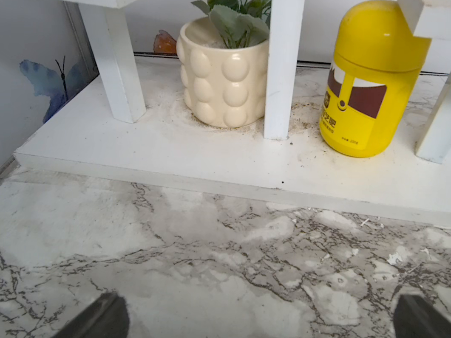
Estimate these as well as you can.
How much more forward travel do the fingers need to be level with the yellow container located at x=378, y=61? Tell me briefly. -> The yellow container located at x=378, y=61 is 157 millimeters ahead.
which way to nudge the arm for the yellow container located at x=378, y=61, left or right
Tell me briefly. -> The answer is right.
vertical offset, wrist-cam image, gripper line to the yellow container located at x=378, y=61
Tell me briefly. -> 43 millimeters up in the tool frame.
